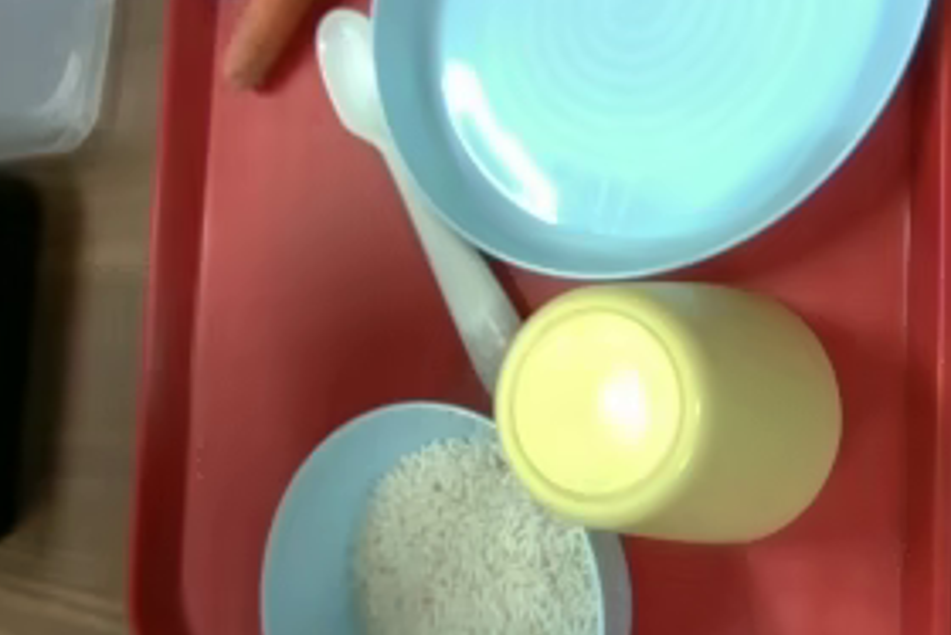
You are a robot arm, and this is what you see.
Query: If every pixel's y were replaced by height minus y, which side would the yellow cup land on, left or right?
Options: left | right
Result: right
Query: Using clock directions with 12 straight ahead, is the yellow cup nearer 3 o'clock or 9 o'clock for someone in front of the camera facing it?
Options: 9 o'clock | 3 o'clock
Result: 9 o'clock
